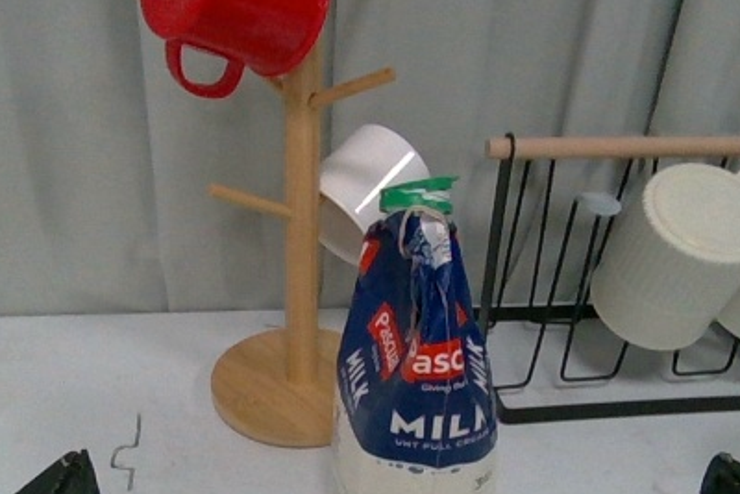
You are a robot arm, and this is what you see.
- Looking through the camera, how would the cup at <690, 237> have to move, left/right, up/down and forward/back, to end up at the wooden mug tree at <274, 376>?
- Left 24.0 cm, down 8.8 cm and forward 10.9 cm
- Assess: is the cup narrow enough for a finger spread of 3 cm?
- No
